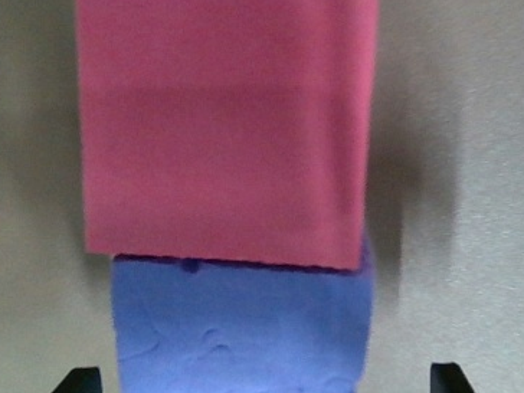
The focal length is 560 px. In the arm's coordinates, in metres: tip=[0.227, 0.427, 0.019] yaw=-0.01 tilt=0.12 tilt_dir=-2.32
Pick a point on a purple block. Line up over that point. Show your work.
Purple block: at (242, 390)
Where the gripper would land: (267, 372)
Error right in the picture ≈ -0.001 m
Error up in the picture ≈ 0.015 m (measured in the arm's xy plane; from this camera angle, the point appears below the landing spot)
Picture right, in the arm's axes = (cos(yaw), sin(yaw)) = (cos(-0.01), sin(-0.01)) = (1.000, -0.010)
Picture up, in the arm's axes = (-sin(yaw), cos(yaw)) = (0.010, 1.000)
Move = error right * picture right + error up * picture up = -0.001 * (1.000, -0.010) + 0.015 * (0.010, 1.000) = (-0.001, 0.015) m
New position = tip + move = (0.227, 0.427) + (-0.001, 0.015) = (0.226, 0.442) m
Distance to move = sqrt((-0.001)^2 + 0.015^2) = 0.015 m
Lined up to begin with (within 0.02 m)? 0.015 < 0.02, so yes
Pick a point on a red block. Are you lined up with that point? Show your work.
Red block: at (225, 131)
Where the gripper would land: (267, 372)
Error right in the picture ≈ -0.002 m
Error up in the picture ≈ 0.076 m
Picture right, in the arm's axes = (cos(yaw), sin(yaw)) = (cos(-0.01), sin(-0.01)) = (1.000, -0.010)
Picture up, in the arm's axes = (-sin(yaw), cos(yaw)) = (0.010, 1.000)
Move = error right * picture right + error up * picture up = -0.002 * (1.000, -0.010) + 0.076 * (0.010, 1.000) = (-0.001, 0.076) m
New position = tip + move = (0.227, 0.427) + (-0.001, 0.076) = (0.226, 0.503) m
Distance to move = sqrt((-0.001)^2 + 0.076^2) = 0.076 m
Lined up (within 0.02 m)? 0.076 >= 0.02, so no
